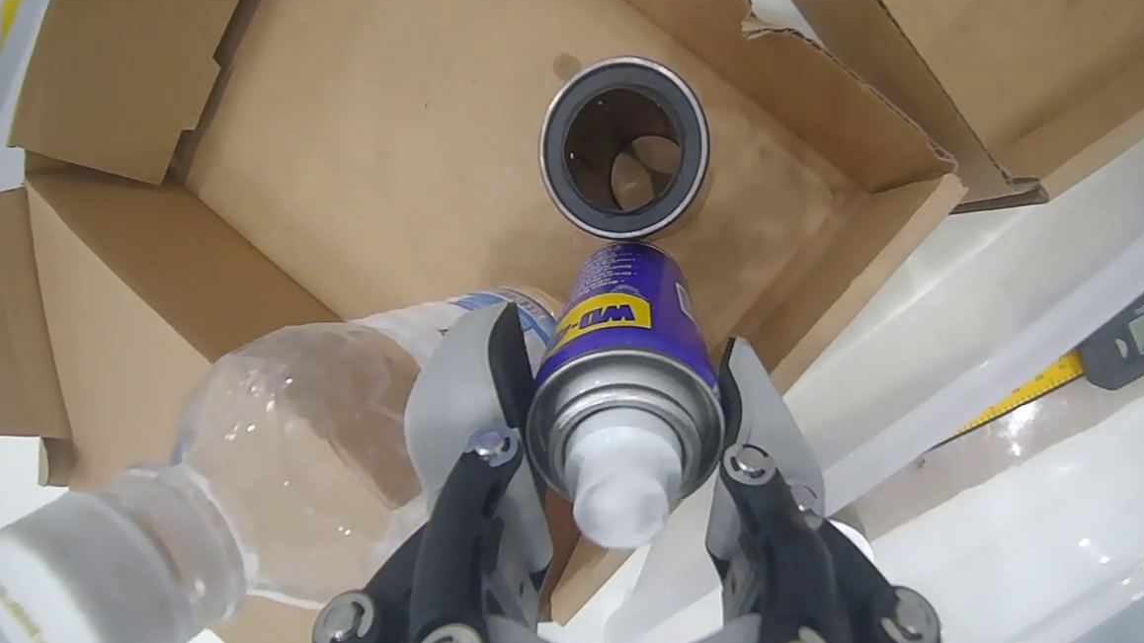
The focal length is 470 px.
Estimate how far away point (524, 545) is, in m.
0.095
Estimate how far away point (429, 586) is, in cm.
7.1
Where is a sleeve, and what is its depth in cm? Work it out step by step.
Location: (696, 143)
Edge pixels: (623, 56), (623, 240)
Size in pixels = 240 − 56 = 184 px
Real size ≈ 5.2 cm
Distance = focal length × real size / size in pixels = 470 × 5.2 / 184 = 13.3 cm
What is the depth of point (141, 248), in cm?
20.1
